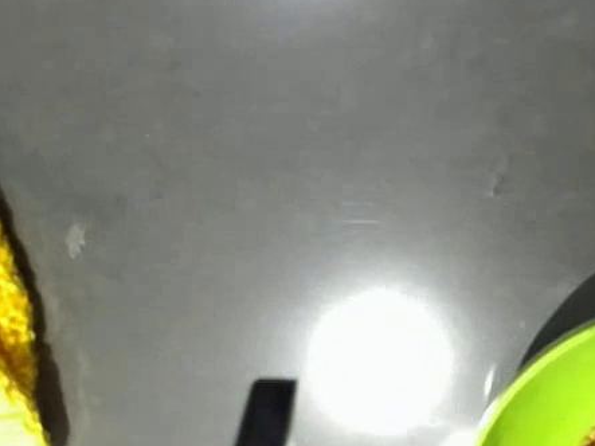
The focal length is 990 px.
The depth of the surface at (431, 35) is 17.6 inches.
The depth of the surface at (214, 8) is 18.6 inches.
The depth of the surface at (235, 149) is 18.6 inches.
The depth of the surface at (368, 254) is 18.1 inches.
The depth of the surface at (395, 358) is 18.1 inches.
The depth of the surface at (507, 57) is 17.3 inches.
